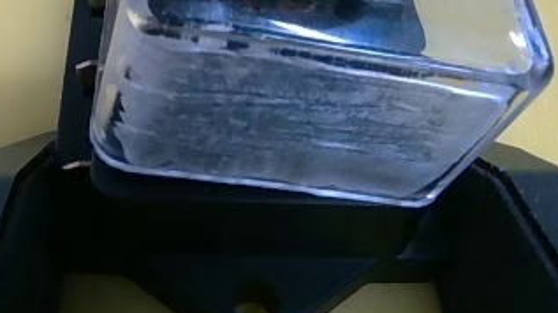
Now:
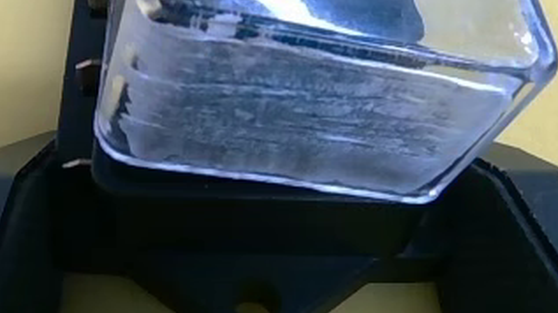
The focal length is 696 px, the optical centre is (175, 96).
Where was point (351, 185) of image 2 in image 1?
moved
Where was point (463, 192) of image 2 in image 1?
on the gripper
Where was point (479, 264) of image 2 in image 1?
on the gripper
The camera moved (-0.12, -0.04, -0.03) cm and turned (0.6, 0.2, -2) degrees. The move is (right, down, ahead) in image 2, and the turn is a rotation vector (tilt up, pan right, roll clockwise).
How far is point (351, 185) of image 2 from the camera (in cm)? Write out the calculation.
Match in image 1: it moved, so can't triangulate
Depth ≈ 7.3 cm
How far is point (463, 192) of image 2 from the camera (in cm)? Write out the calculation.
Match in image 1: it moves with the camera, so can't triangulate
Depth ≈ 8.0 cm
